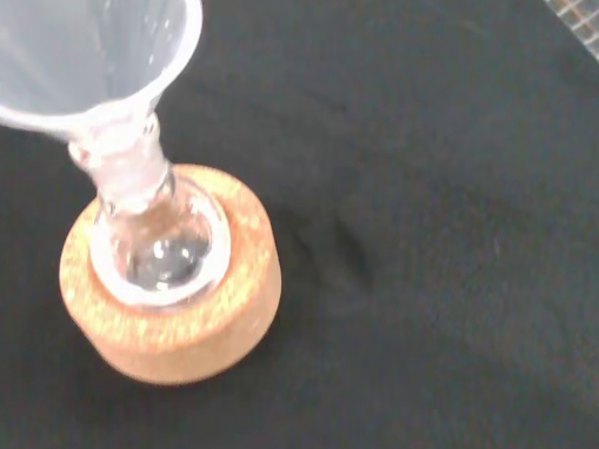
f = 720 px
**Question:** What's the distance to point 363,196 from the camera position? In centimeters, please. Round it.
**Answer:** ~31 centimeters.

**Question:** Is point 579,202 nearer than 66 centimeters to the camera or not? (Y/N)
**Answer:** Y.

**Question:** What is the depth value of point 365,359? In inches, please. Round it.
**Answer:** ~11 inches.

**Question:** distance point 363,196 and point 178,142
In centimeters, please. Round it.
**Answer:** ~9 centimeters.

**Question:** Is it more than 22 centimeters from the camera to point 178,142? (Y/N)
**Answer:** Y.

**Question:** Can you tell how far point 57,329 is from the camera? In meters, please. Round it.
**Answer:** ~0.29 meters.

